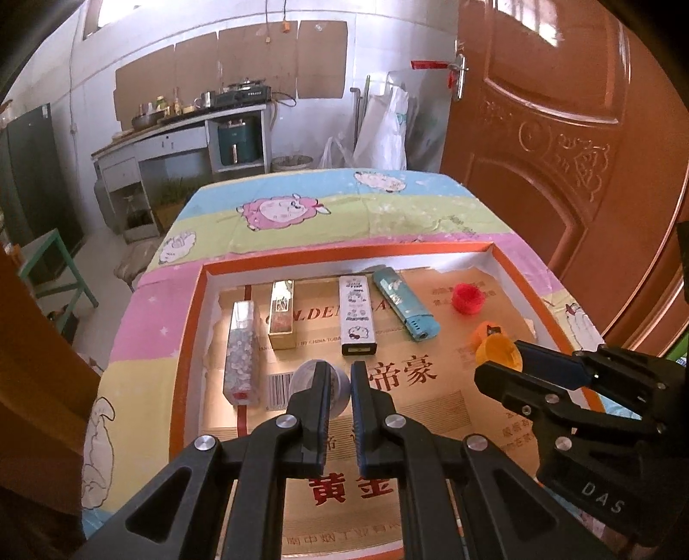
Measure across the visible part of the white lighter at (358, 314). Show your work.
True size ~ 2.5 cm
Edge pixels: (339, 316), (372, 314)
Apparent size = sqrt((372 - 339)**2 + (316 - 314)**2) = 33 px
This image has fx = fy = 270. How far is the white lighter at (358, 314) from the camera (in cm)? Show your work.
Distance = focal length * true size / apparent size = 270 * 2.5 / 33 = 20.5 cm
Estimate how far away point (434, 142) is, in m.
1.233
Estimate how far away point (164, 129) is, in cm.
98.2
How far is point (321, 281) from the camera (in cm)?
24.4
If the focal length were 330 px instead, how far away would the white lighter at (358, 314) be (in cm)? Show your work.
Distance = focal length * true size / apparent size = 330 * 2.5 / 33 = 25.0 cm
